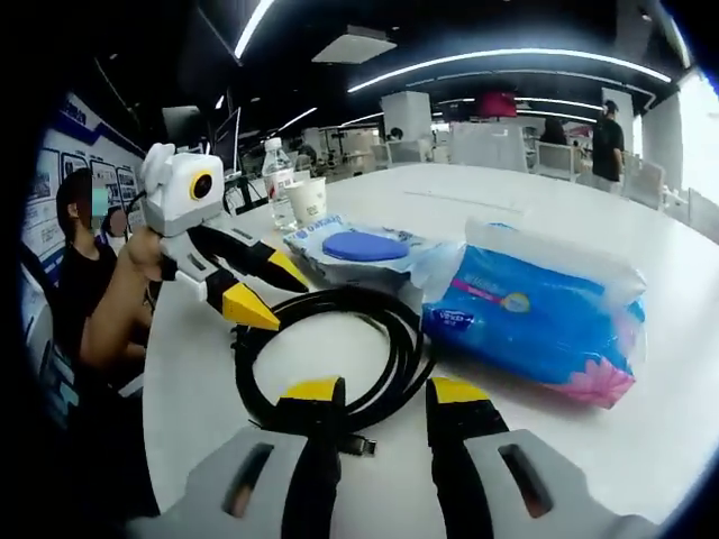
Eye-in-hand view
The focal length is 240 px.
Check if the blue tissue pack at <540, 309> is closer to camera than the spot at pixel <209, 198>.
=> Yep
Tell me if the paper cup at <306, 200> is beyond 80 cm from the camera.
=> Nope
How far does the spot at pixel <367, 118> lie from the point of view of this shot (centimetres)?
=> Around 442.1 cm.
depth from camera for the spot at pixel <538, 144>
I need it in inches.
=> 70.5 in, roughly.
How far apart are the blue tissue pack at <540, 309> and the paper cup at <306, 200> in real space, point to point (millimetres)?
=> Approximately 341 mm.
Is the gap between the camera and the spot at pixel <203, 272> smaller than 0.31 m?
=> Yep
